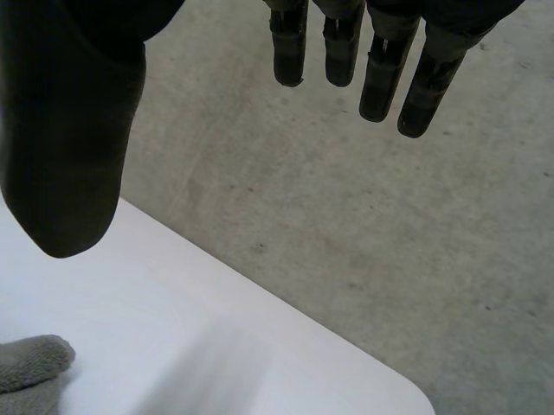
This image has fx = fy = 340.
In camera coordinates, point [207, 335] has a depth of 20.6 inches.
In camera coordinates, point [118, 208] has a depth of 28.1 inches.
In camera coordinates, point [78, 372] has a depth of 14.7 inches.
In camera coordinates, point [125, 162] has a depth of 29.6 inches.
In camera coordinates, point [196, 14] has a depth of 26.5 inches.
